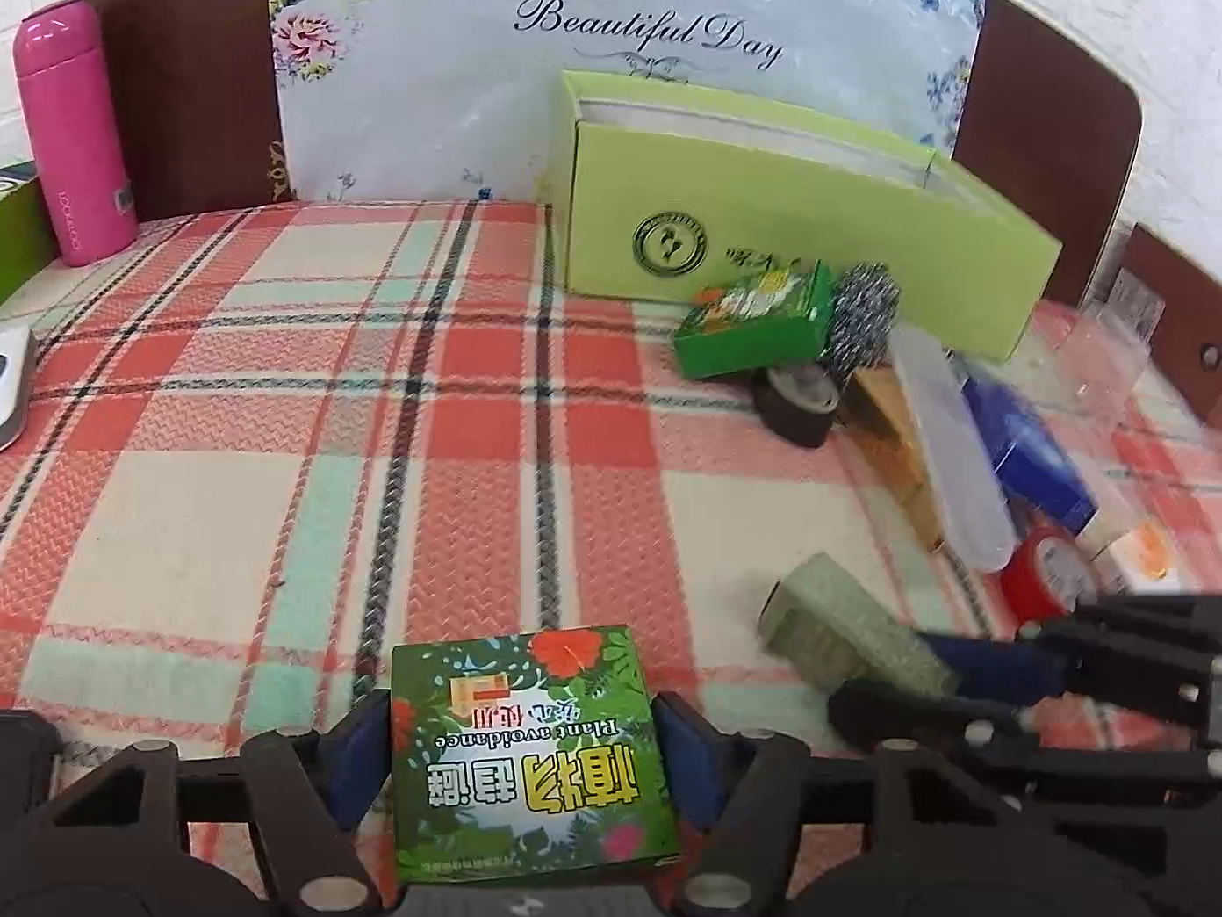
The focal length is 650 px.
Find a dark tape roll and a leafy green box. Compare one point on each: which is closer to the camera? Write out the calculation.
Dark tape roll: pixel (794, 400), depth ≈ 23.0 cm
Leafy green box: pixel (526, 753), depth ≈ 13.3 cm
Comparison: 13.3 < 23.0
Closer: leafy green box
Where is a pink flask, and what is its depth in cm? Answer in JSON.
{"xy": [87, 177], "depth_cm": 30.8}
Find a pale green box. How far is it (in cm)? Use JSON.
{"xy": [677, 185], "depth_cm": 24.8}
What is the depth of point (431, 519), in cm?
20.6
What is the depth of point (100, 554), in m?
0.18
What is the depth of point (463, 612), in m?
0.18
